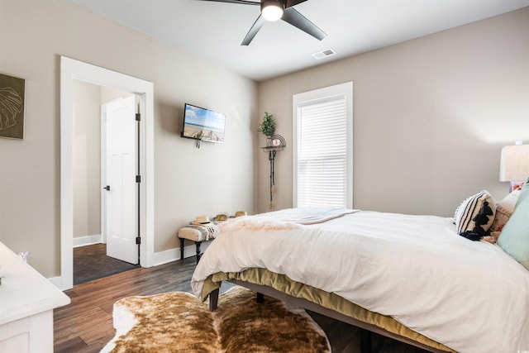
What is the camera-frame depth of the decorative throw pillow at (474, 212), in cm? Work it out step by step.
Edges: (479, 191), (479, 240)
True size across the line of sight ≈ 29.7 cm
Size in the image = 240 - 191 = 49 px
Focal length ≈ 270 px
Distance from the camera = focal length × true size / size in the image = 270 × 29.7 / 49 = 163.7 cm
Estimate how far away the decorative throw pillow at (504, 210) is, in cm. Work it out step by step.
Edges: (513, 190), (499, 230)
True size across the line of sight ≈ 26.6 cm
Size in the image = √((513 - 499)² + (230 - 190)²) = 42 px
Distance from the camera = focal length × true size / size in the image = 270 × 26.6 / 42 = 171.0 cm
